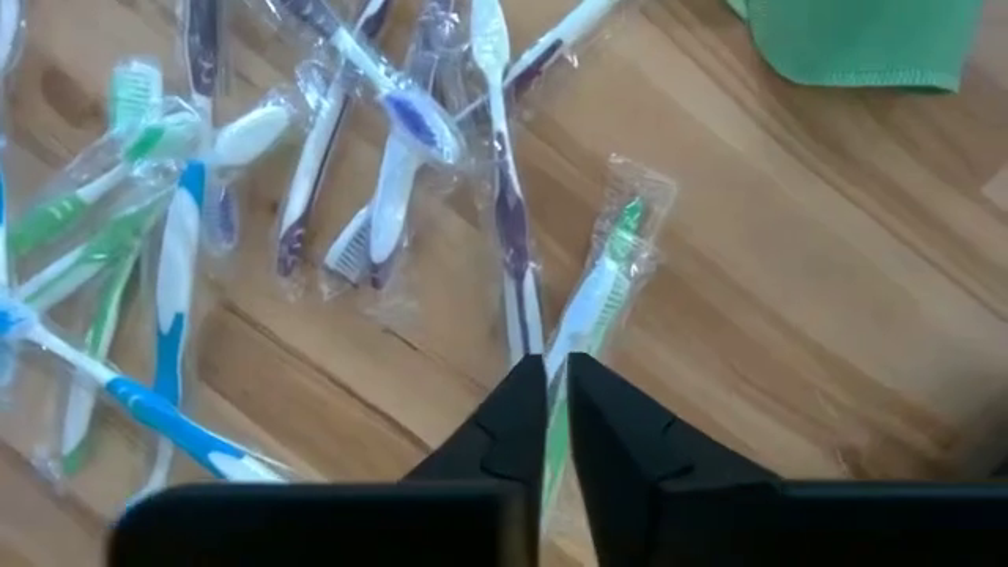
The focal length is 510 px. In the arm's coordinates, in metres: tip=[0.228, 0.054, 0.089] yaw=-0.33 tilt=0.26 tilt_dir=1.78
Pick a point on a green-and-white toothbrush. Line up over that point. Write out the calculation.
Green-and-white toothbrush: pixel (600, 300)
Where the gripper would land: (574, 298)
Gap right in the image: about 0.011 m
Gap up in the image: about -0.001 m
Image right, in the arm's axes = (cos(yaw), sin(yaw)) = (cos(-0.33), sin(-0.33)) = (0.946, -0.324)
Image up, in the arm's axes = (-sin(yaw), cos(yaw)) = (0.324, 0.946)
Move = gap right * image right + gap up * image up = 0.011 * (0.946, -0.324) + (-0.001) * (0.324, 0.946) = (0.010, -0.005) m
New position = tip + move = (0.228, 0.054) + (0.010, -0.005) = (0.238, 0.049) m
Distance to move = sqrt(0.010^2 + (-0.005)^2) = 0.011 m
Lined up to begin with (within 0.02 m)? 0.011 < 0.02, so yes
